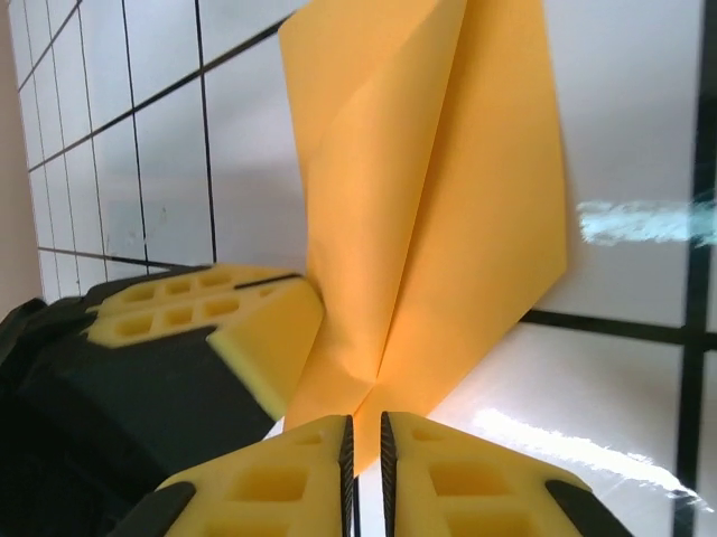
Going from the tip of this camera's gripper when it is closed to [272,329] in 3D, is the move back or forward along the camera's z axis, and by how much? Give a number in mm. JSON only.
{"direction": "forward", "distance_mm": 34}

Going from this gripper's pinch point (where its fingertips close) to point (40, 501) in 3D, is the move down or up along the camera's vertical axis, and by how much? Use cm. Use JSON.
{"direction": "down", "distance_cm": 1.9}

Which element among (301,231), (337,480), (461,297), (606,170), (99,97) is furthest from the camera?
(99,97)

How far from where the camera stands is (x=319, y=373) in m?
0.158

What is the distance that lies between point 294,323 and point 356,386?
0.037m

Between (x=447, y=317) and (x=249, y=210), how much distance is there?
11.2 cm

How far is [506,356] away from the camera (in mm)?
117

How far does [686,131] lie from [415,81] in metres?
0.058

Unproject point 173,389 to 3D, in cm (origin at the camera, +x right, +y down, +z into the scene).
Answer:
(-4.8, 3.0, 11.4)

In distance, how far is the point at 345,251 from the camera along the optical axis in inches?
5.21

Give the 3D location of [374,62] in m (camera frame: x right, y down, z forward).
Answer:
(0.005, -0.066, 0.137)

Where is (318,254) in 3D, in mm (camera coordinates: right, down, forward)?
(-13, -6, 141)

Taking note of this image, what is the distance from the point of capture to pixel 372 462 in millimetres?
159

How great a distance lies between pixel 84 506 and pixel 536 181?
14.3cm

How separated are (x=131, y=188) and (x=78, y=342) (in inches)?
8.73

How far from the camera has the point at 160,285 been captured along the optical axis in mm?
144

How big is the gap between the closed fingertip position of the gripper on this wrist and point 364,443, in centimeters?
7.1

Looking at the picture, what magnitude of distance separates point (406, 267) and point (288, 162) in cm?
7.1

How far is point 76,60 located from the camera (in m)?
0.365

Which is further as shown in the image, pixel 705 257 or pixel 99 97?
pixel 99 97

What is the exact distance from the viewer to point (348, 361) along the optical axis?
0.150m

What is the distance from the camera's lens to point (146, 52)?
0.860 feet

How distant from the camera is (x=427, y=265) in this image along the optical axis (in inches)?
5.10

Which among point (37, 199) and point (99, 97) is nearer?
point (99, 97)

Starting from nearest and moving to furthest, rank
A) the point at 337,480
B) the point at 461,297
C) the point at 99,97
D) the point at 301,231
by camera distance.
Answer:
the point at 337,480
the point at 461,297
the point at 301,231
the point at 99,97

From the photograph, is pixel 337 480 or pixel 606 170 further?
pixel 606 170

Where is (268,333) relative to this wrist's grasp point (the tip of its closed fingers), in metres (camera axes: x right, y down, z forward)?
(-0.027, -0.017, 0.032)
